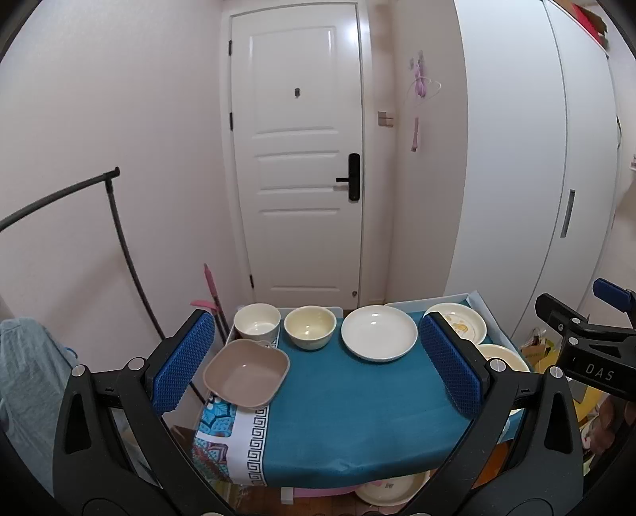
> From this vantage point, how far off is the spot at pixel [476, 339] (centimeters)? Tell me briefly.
Roughly 54.4 centimeters.
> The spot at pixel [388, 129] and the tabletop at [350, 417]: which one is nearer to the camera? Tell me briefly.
The tabletop at [350, 417], it seems.
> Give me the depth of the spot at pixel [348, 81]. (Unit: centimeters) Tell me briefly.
About 107.4 centimeters.
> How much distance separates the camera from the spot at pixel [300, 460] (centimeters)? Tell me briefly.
32.2 centimeters.
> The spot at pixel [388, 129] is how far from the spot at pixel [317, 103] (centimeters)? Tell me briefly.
Estimated: 41.4 centimeters.
